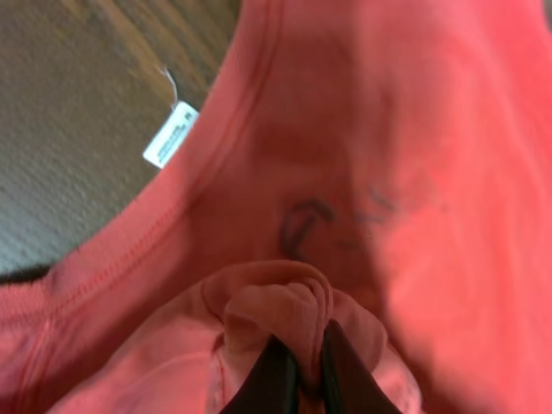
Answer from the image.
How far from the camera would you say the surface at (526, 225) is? Roughly 276 millimetres
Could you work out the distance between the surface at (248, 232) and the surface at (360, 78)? Roughly 113 millimetres
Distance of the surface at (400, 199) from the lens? Roughly 231 millimetres
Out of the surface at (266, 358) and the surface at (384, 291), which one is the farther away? The surface at (384, 291)
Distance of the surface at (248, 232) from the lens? Roughly 196 millimetres
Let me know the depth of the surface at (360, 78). Roughly 219 millimetres
